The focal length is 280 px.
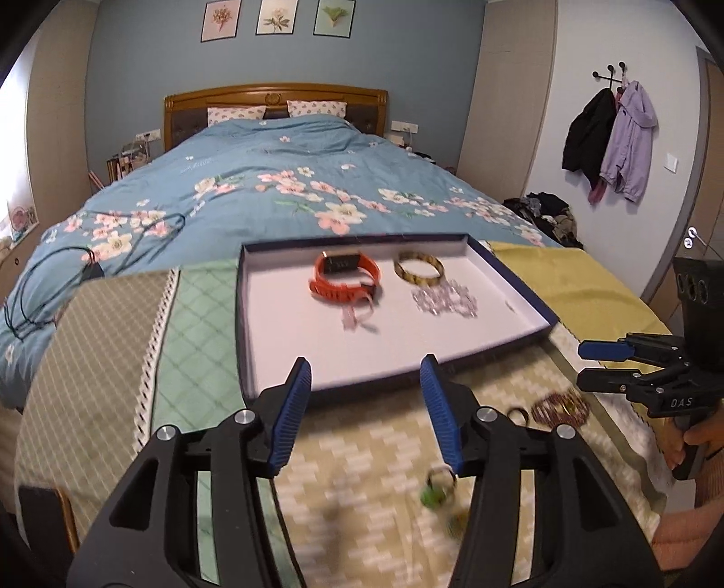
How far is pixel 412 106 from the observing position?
204.0 centimetres

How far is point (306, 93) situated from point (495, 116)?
158.0 centimetres

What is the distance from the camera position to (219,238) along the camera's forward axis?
435 mm

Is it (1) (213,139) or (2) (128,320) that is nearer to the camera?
(2) (128,320)

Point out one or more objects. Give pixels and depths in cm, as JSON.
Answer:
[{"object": "small trinket", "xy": [436, 490], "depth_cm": 13.0}, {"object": "tray", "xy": [254, 316], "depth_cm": 23.5}]

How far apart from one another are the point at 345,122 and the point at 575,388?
6.564 feet

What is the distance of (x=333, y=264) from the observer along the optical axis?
0.292 metres

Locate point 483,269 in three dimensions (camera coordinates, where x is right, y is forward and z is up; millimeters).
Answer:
(159, 349, 29)

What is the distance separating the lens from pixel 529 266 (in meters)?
0.390

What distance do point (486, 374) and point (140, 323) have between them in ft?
1.056

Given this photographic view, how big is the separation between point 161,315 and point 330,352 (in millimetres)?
169

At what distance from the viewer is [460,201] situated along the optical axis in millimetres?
920

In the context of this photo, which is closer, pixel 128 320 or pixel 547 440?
pixel 547 440

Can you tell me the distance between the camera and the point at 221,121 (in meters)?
1.498

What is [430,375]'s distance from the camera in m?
0.104

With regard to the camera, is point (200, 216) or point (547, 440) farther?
point (200, 216)

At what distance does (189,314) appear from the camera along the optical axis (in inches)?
8.79

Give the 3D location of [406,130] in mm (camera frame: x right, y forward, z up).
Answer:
(365, 2171, 1435)
